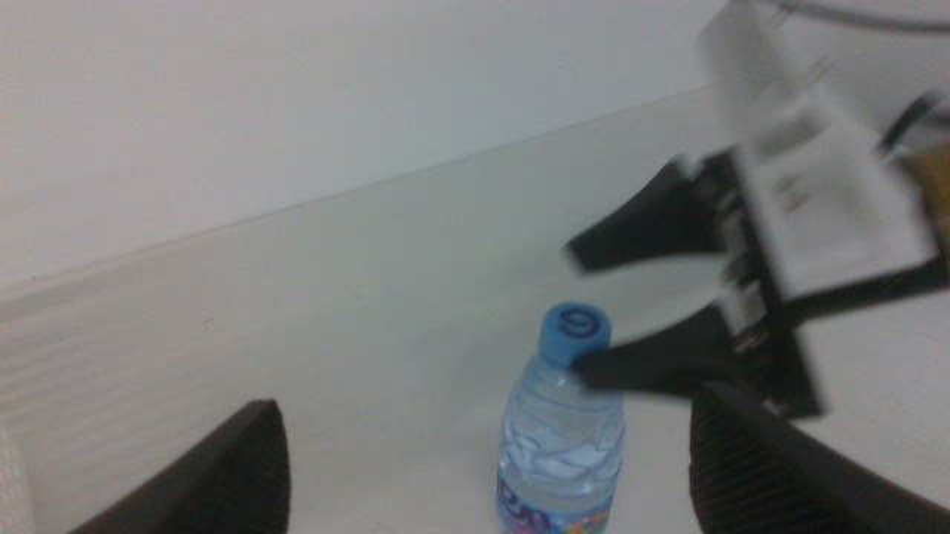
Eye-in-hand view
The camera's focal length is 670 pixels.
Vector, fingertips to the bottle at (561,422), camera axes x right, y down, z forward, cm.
[3.7, 4.2, 19.7]
